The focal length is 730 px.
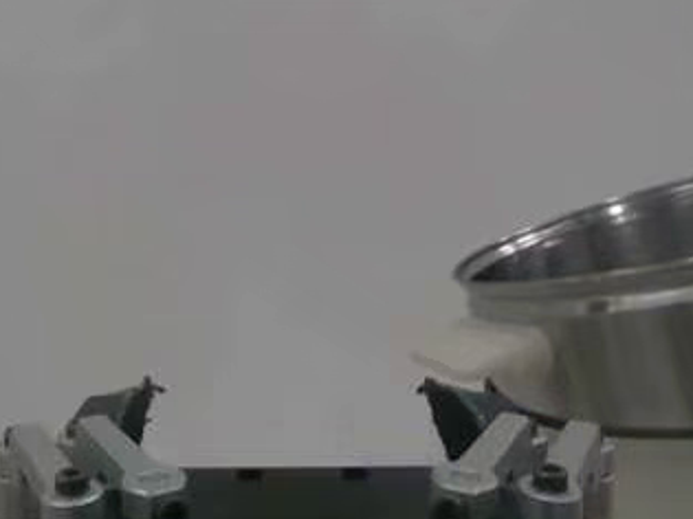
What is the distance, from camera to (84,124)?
670 mm

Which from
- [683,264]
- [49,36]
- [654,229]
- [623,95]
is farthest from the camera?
[623,95]

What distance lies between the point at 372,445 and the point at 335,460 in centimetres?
4.1

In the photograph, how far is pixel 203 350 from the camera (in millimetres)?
711

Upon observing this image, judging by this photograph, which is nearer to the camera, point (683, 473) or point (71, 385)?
point (683, 473)

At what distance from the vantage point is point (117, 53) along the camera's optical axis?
667mm

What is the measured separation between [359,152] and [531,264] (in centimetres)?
24.6

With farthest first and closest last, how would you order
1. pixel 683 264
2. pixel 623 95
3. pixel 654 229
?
pixel 623 95, pixel 654 229, pixel 683 264

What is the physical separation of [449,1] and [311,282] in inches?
11.96

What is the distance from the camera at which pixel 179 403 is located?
2.338 ft

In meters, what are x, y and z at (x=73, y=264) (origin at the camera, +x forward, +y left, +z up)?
(0.683, 0.268, -0.006)

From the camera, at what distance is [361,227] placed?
720 mm

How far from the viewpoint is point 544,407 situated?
1.200ft

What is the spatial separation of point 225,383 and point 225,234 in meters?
0.15

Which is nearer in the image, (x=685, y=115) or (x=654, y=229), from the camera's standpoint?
(x=654, y=229)

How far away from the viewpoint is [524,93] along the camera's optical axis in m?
0.72

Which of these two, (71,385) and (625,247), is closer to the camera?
(625,247)

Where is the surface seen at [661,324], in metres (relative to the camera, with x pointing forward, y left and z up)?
(0.312, -0.126, -0.026)

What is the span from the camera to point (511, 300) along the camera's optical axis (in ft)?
1.19

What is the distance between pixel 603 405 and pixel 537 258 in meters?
0.20

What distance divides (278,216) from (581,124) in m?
0.31

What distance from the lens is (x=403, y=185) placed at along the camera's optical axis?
72.1cm

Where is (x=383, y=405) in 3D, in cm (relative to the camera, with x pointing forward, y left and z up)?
(74.2, -3.4, -14.5)
